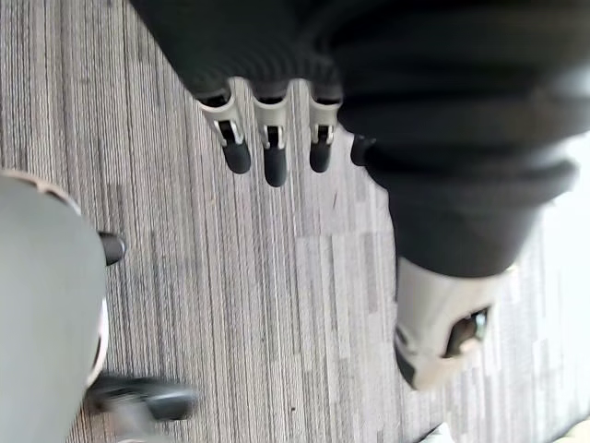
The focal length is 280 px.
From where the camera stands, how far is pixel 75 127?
509 millimetres

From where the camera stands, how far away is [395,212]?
6.6 cm

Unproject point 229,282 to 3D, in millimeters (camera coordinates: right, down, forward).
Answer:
(-167, 120, 624)

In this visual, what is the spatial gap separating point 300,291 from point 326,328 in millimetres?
128

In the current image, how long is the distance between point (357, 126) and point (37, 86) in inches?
26.52

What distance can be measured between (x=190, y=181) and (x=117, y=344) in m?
0.34

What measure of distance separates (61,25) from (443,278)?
748 millimetres

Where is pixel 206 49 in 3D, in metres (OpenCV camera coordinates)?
(-0.025, -0.046, 0.072)

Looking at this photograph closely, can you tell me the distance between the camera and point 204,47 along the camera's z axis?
71 mm

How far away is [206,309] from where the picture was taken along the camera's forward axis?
1.963 ft

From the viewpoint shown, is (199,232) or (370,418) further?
(370,418)

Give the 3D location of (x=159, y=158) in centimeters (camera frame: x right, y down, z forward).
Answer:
(-29.0, -14.1, 56.2)

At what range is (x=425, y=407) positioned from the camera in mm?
882

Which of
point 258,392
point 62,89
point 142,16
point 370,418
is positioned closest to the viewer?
point 142,16

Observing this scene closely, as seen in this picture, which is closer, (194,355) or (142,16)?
(142,16)

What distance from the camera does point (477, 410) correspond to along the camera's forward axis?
39.06 inches

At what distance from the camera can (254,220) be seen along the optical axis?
656 mm

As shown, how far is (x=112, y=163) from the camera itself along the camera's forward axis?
0.53 metres

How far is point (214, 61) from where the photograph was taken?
0.250ft

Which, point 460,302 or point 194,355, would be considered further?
point 194,355

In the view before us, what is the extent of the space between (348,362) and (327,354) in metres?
0.07

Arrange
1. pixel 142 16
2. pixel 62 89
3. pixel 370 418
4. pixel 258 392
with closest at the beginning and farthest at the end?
pixel 142 16 → pixel 62 89 → pixel 258 392 → pixel 370 418

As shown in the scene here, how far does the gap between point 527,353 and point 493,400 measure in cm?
26.7
